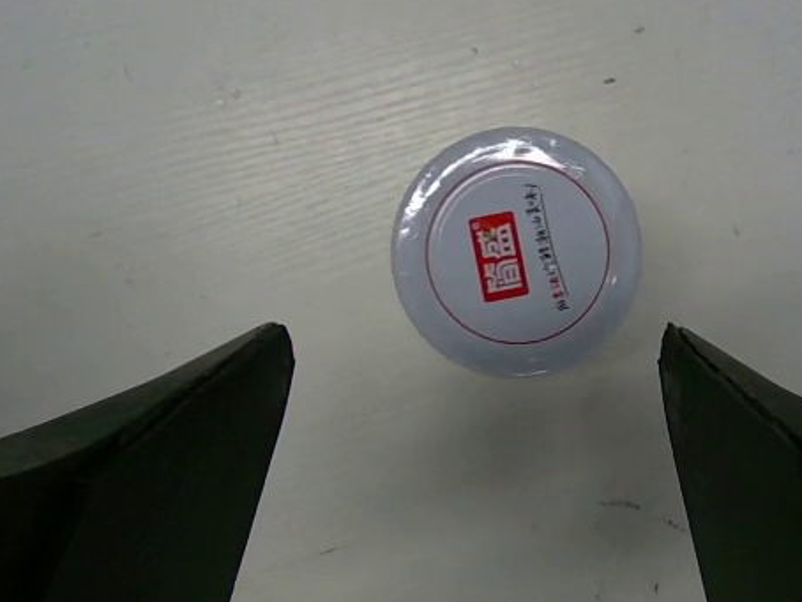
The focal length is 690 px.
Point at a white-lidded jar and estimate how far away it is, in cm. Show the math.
Position in the image: (516, 233)
Edges: (516, 127), (516, 375)
Size in pixels = 375 − 127 = 248 px
Actual size ≈ 5.9 cm
Depth = focal length × actual size ÷ size in pixels = 690 × 5.9 ÷ 248 = 16.4 cm
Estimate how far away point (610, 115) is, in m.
0.258
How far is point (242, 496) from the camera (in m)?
0.124
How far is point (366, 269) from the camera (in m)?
0.260
